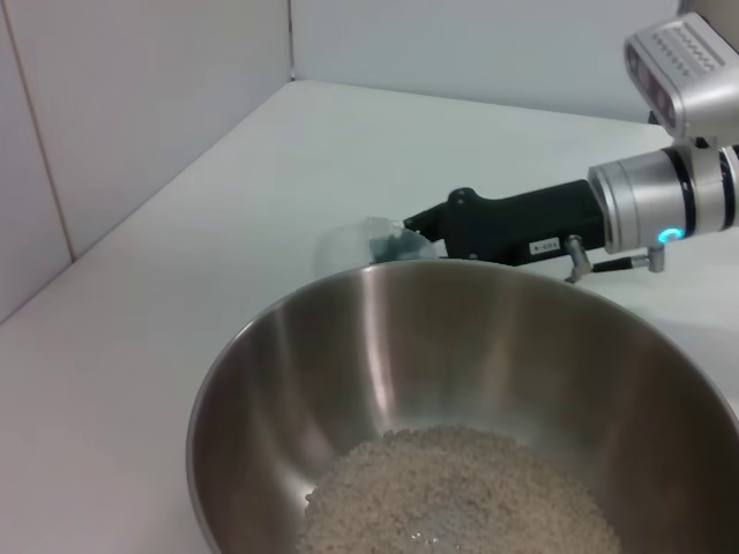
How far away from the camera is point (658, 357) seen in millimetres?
327

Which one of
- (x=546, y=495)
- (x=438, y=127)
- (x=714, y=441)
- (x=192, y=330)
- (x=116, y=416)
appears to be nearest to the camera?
(x=714, y=441)

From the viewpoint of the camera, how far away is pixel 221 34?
2.127 ft

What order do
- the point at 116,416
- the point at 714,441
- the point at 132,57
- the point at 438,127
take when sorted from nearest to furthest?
1. the point at 714,441
2. the point at 116,416
3. the point at 132,57
4. the point at 438,127

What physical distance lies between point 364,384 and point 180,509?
11.1cm

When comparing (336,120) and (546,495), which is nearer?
(546,495)

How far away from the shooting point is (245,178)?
62.6 centimetres

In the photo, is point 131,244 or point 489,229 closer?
point 489,229

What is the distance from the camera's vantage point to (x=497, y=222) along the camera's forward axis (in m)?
0.437

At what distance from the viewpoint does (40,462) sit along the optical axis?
0.377 meters

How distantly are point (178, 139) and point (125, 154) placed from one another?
7.4 centimetres

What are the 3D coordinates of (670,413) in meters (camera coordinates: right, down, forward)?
(0.139, 0.060, 0.320)

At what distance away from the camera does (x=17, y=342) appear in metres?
0.452

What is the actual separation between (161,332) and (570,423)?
0.853 ft

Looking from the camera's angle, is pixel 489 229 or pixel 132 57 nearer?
pixel 489 229

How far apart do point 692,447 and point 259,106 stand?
57.1 centimetres

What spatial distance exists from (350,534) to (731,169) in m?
0.285

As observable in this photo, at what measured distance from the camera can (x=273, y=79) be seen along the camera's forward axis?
0.767 meters

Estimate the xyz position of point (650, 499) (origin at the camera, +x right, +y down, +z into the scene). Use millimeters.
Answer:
(131, 100, 323)

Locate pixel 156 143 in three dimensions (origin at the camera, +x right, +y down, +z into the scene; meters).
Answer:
(-0.170, -0.113, 0.587)

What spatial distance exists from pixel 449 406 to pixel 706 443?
131 millimetres

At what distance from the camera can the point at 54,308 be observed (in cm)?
47.9

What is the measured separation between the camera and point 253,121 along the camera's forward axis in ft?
2.359
